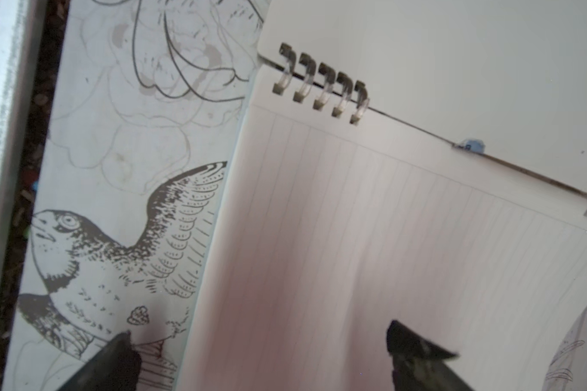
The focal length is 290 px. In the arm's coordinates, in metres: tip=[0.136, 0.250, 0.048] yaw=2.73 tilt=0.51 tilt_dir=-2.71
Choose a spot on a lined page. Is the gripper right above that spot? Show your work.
Lined page: at (371, 227)
Where the gripper would land: (233, 294)
Error right in the image ≈ 0.073 m
Error up in the image ≈ 0.026 m
Image right, in the arm's axes = (cos(yaw), sin(yaw)) = (cos(2.73), sin(2.73)) = (-0.916, 0.400)
Image up, in the arm's axes = (-sin(yaw), cos(yaw)) = (-0.400, -0.916)
Move = error right · image right + error up · image up = 0.073 · (-0.916, 0.400) + 0.026 · (-0.400, -0.916) = (-0.077, 0.005) m
New position = tip + move = (0.136, 0.250) + (-0.077, 0.005) = (0.059, 0.255) m
Distance to move = √((-0.077)² + 0.005²) = 0.077 m
Lined up (within 0.02 m)? 0.077 ≥ 0.02, so no
